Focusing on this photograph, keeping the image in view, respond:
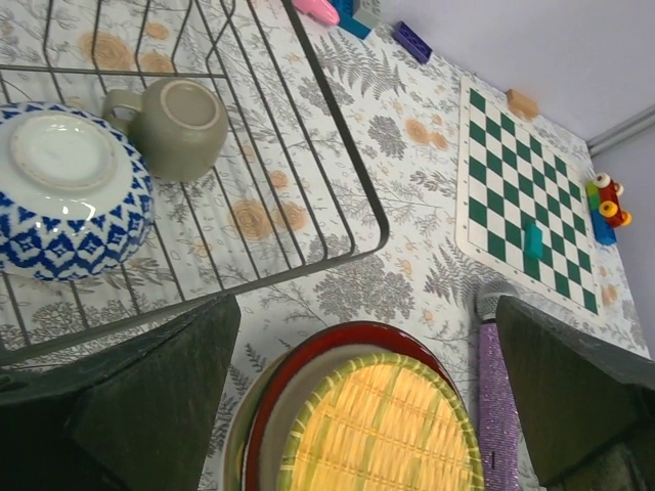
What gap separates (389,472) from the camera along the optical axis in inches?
12.18

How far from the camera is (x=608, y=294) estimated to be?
2.287ft

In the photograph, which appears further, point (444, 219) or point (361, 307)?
point (444, 219)

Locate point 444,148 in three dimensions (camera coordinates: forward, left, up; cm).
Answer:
(59.5, -16.2, 13.3)

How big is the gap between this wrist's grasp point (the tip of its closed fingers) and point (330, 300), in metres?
0.263

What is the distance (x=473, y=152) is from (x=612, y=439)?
23.73 inches

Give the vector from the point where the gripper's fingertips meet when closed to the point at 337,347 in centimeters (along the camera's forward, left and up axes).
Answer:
(18.3, 0.5, -5.6)

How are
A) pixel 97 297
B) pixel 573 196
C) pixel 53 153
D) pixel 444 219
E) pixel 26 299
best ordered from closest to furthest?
pixel 53 153, pixel 26 299, pixel 97 297, pixel 444 219, pixel 573 196

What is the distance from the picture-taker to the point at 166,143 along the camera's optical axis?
1.021 feet

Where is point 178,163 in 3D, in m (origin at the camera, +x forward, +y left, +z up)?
(0.328, 0.106, 0.059)

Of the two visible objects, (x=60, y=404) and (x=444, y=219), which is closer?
(x=60, y=404)

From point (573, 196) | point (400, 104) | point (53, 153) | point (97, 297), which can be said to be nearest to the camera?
point (53, 153)

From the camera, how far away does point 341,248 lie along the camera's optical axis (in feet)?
1.441

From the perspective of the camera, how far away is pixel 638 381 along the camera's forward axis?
2.77 inches

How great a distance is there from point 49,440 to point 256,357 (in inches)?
11.60

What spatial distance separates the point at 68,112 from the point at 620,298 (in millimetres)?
817

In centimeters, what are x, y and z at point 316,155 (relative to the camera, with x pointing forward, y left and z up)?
(45.9, 1.0, 9.2)

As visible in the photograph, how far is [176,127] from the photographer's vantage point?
12.07 inches

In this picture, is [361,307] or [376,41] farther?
[376,41]

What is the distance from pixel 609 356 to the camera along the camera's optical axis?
3.34 inches

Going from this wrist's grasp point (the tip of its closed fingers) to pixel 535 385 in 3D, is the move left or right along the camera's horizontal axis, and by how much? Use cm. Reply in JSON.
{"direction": "right", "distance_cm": 4.1}

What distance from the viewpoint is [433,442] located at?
0.333 metres

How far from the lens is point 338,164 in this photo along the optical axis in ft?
1.569

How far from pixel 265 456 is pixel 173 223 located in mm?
191

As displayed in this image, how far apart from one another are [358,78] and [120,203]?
369mm

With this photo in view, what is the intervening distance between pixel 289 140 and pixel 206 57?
10.8cm

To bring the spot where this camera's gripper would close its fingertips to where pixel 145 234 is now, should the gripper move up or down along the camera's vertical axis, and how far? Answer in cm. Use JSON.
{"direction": "up", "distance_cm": 2.7}
